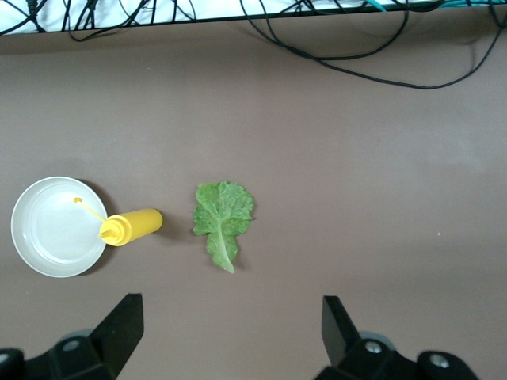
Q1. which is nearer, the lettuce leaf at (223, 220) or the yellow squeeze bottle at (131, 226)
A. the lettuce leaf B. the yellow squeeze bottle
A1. B

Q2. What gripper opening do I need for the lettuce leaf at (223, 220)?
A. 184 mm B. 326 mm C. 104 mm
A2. C

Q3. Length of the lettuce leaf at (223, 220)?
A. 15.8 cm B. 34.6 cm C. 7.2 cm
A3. A

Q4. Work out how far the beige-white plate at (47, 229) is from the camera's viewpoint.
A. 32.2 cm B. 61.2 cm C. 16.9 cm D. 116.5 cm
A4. B

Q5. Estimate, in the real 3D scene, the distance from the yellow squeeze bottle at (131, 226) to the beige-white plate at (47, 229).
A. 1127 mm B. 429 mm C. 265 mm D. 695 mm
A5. C

